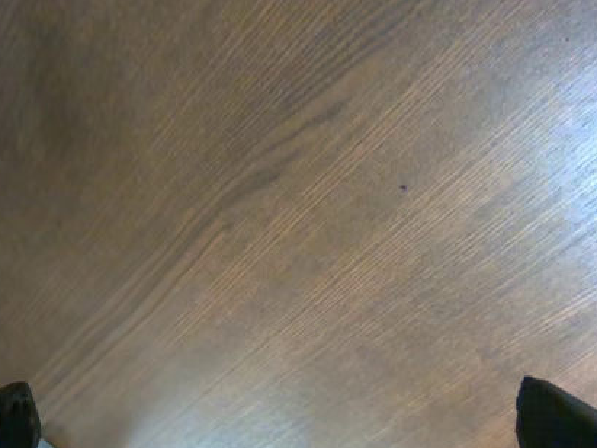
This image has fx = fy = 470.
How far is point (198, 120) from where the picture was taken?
27.7 centimeters
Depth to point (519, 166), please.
27.0 centimeters
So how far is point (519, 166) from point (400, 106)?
7.4 centimeters
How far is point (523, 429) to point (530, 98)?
21.1 centimeters
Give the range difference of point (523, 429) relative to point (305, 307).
-21.9 centimeters
